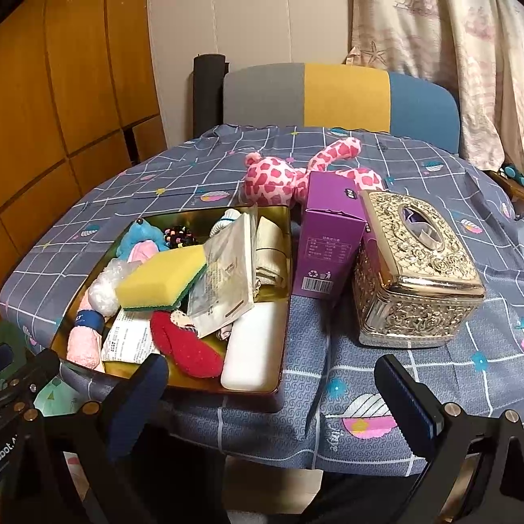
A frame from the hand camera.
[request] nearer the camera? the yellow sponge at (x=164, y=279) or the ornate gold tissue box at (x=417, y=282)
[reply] ornate gold tissue box
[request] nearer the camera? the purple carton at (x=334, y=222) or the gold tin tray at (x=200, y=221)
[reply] purple carton
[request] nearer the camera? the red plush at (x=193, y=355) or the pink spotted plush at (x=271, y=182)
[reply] red plush
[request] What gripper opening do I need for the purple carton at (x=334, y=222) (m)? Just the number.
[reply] 0.060
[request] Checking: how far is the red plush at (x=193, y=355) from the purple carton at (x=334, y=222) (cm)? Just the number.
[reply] 17.6
